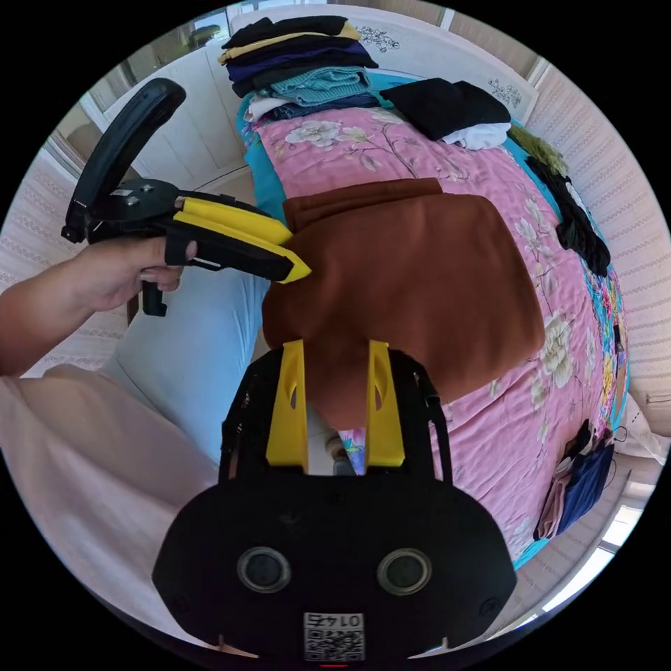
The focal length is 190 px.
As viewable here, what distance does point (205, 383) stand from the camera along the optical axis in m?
0.256

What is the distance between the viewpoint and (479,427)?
0.939 ft

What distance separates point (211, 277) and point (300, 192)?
9.75 inches

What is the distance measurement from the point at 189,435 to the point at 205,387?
7.5 cm

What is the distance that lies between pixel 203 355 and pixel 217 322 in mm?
57

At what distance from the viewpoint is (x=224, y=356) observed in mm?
290

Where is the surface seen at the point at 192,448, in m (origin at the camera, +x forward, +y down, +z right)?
(0.198, 0.144, -0.192)

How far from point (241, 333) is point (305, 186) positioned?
327 mm

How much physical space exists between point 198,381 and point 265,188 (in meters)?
0.460

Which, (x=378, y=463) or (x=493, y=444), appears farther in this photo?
(x=493, y=444)

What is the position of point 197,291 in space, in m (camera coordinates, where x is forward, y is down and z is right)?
(0.262, -0.079, -0.220)

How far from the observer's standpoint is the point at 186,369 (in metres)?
0.236

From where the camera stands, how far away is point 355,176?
0.317 metres

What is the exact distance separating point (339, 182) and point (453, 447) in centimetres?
55.1

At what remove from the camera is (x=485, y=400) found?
0.957 ft

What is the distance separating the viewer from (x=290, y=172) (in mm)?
338

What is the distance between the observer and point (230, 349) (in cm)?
30.0

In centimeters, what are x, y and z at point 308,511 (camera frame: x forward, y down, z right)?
(4.0, 4.5, -0.7)

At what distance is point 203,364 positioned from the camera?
258 mm

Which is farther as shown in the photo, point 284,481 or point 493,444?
point 493,444
